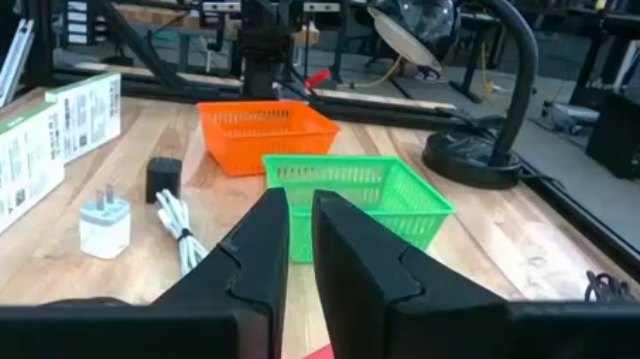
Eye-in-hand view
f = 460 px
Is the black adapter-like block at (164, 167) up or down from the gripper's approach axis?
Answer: Down
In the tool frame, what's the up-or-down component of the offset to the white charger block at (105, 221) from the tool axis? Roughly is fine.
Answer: Down: 13 cm
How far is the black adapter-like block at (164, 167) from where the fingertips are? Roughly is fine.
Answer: About 36 cm
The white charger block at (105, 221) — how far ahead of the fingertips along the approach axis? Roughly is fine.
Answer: About 22 cm
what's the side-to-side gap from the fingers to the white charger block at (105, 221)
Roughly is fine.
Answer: Left: 14 cm
